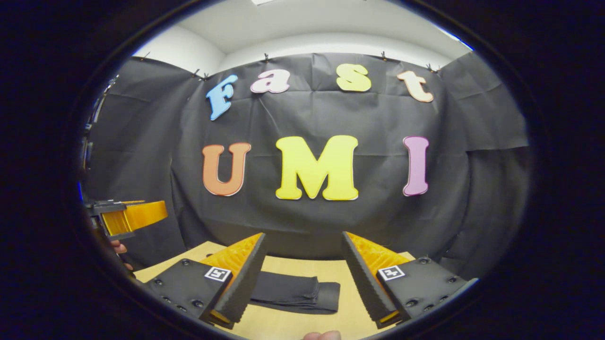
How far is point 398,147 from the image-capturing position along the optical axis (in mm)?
578

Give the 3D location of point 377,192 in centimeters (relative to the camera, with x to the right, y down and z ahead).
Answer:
(31.2, 8.7, 57.5)

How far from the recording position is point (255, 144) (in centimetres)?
67.6

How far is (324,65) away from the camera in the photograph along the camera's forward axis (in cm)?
68.1

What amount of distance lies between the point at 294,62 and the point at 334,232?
1121 millimetres

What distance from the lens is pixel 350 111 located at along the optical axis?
634mm

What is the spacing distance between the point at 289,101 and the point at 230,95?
37.3 cm

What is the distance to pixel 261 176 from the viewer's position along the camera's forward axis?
2.157 feet

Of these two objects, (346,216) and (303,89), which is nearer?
(346,216)

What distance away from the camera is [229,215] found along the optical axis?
65.1 cm

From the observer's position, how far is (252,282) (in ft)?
0.263

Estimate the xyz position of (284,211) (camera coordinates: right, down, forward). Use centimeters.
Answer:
(-8.1, 18.5, 63.0)

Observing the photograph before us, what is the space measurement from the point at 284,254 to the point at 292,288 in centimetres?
25.2

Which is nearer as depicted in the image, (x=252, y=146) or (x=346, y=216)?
(x=346, y=216)

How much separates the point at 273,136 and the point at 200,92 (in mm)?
699

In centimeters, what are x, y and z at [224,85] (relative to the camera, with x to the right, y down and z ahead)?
(-50.4, -64.4, 71.5)

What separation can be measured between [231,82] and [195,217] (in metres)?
0.956

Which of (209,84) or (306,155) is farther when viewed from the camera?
(209,84)

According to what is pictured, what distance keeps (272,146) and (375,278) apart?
66.6 cm

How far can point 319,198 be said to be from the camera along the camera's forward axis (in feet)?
2.019

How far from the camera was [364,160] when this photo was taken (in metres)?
0.596
